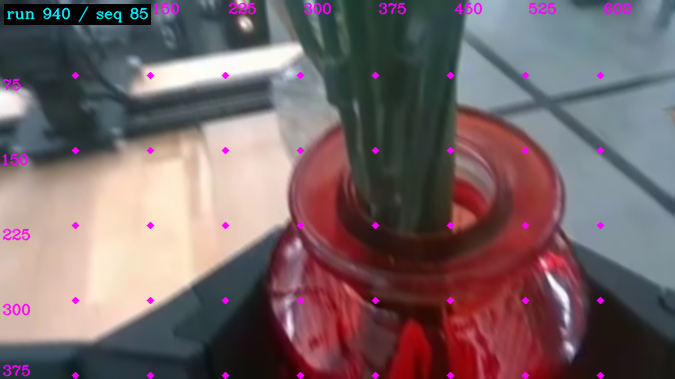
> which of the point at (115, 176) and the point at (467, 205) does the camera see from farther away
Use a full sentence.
Of the pair the point at (115, 176) and the point at (467, 205), the one farther out is the point at (115, 176).
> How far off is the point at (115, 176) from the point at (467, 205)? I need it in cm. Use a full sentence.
The segment joining the point at (467, 205) and the point at (115, 176) has a length of 55.5 cm.
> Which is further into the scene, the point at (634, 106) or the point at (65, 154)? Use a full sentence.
Comparing the point at (65, 154) and the point at (634, 106), the more distant object is the point at (634, 106).
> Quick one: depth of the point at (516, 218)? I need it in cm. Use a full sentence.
Seen from the camera, the point at (516, 218) lies at a depth of 7.3 cm.
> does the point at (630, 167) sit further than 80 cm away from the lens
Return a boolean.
True
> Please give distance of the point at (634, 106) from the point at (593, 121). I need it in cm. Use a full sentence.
distance from the point at (634, 106) to the point at (593, 121) is roughly 25.6 cm
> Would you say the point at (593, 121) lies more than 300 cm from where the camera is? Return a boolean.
False
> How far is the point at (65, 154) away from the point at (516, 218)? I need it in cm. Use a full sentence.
Going straight from the point at (65, 154) to the point at (516, 218) covers 62.1 cm.
